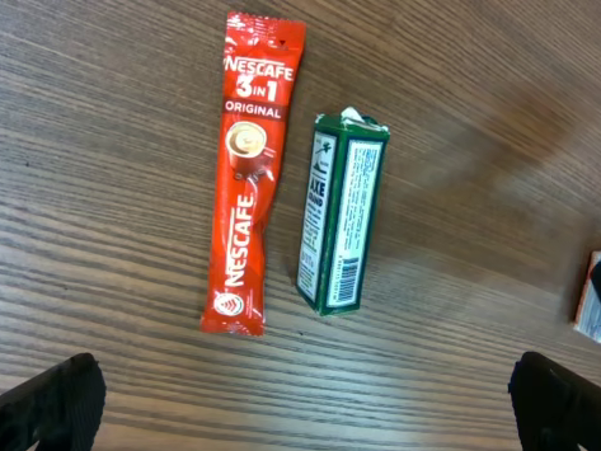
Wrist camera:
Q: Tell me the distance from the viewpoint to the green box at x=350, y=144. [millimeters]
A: approx. 183 mm
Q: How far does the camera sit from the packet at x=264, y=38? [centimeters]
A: approx. 18.0 cm
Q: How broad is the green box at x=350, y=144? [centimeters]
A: approx. 3.5 cm
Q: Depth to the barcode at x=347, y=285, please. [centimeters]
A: approx. 21.0 cm
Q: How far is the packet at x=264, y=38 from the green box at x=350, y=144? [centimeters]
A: approx. 5.9 cm
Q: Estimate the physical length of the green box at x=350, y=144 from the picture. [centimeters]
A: approx. 10.0 cm
